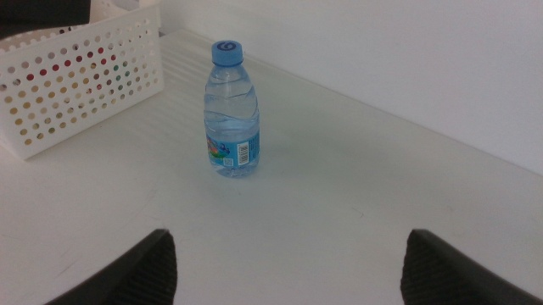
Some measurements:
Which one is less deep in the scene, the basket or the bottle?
Closer: the bottle

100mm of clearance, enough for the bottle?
Yes

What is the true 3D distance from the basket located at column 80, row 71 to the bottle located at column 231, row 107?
Around 232mm, point to point.

